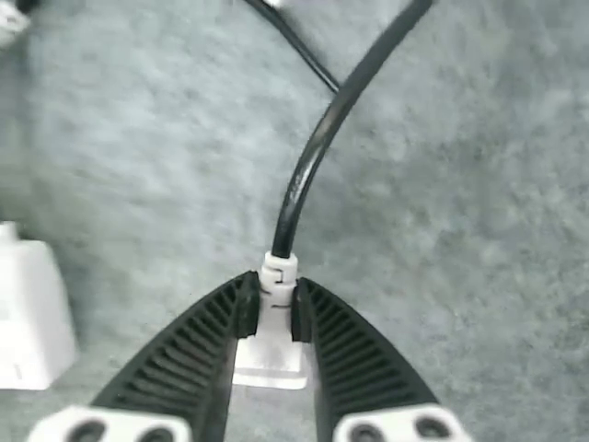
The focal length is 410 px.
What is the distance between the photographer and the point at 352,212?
0.486ft

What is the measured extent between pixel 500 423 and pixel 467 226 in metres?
0.077

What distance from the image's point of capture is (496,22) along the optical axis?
0.450 ft

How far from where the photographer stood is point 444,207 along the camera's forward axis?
0.147 metres

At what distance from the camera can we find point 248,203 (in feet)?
0.488

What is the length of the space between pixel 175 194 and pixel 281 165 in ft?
0.130

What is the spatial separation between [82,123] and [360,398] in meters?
0.129

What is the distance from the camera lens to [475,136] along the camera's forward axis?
0.468 feet

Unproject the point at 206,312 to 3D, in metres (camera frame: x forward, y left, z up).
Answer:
(0.106, 0.025, -0.023)

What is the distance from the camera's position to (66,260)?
0.154m

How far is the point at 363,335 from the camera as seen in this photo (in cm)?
10.1

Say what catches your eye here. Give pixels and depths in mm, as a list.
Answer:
- white two-prong plug (269, 357): 125 mm

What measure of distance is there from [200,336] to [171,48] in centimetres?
9.9

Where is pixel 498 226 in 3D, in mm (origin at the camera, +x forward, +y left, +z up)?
(147, -68, -2)

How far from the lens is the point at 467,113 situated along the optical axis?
0.464 ft
